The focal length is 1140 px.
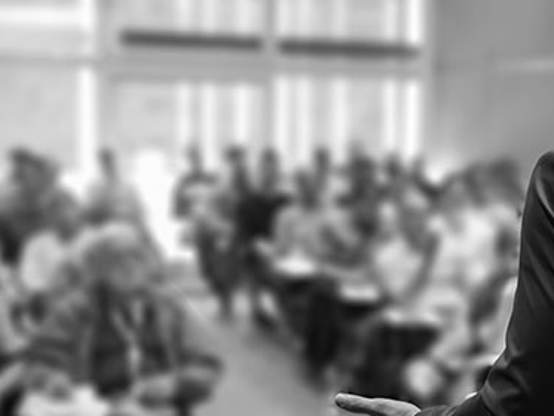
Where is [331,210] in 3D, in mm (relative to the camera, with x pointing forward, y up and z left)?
(7859, -15, -378)

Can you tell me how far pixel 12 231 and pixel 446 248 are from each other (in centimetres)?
264

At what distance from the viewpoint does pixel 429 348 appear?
5924mm

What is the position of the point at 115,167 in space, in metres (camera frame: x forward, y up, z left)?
(9.19, 0.32, 1.28)

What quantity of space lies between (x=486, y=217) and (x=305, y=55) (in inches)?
238

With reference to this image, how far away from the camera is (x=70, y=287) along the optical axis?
459cm

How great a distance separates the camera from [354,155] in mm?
10267

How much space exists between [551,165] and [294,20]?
38.8ft

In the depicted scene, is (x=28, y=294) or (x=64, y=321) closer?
(x=64, y=321)

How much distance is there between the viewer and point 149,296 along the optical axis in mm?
4524

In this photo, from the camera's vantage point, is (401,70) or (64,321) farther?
(401,70)

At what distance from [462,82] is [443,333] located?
22.3ft

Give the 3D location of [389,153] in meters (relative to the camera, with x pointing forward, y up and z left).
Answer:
(12.60, 0.60, -1.25)

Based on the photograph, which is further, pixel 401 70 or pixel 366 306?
pixel 401 70

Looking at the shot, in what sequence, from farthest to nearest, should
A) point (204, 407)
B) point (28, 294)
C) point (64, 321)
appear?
point (204, 407) > point (28, 294) > point (64, 321)

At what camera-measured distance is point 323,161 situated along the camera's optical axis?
9746mm

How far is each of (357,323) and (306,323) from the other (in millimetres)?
762

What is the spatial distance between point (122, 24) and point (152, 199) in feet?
6.15

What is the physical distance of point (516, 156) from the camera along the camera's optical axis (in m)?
10.8

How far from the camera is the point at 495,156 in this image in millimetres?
11417

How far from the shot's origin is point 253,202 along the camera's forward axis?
888cm

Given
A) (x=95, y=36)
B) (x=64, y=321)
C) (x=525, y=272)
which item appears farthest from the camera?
(x=95, y=36)

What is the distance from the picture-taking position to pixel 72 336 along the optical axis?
439 centimetres
